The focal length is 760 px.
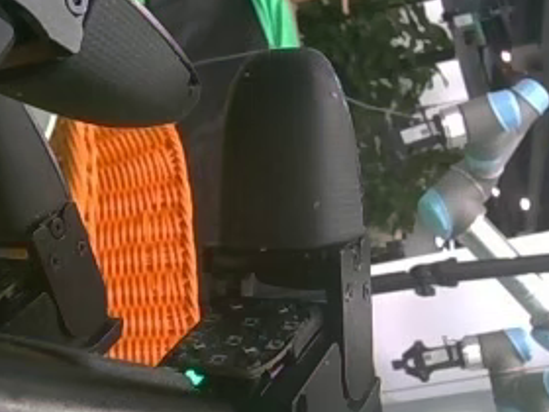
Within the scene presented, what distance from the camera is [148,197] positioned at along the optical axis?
55.8cm

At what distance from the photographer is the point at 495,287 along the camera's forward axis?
2.275 metres

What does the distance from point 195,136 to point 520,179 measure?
5476 millimetres

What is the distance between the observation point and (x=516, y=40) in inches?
248.42

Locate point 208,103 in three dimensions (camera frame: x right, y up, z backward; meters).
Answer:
(-0.104, 0.162, -1.214)

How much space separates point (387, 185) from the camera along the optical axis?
5.172 meters

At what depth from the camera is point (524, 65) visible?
6.289 meters

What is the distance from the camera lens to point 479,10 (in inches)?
250.38

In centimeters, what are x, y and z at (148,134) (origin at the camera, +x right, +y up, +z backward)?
(-9.2, 5.2, -55.9)

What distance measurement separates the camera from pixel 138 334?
20.18 inches

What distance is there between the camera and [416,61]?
5225 millimetres

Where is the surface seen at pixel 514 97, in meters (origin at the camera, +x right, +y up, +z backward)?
(0.438, 0.198, -1.413)

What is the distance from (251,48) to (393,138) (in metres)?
0.327

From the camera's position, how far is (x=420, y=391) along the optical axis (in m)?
1.804
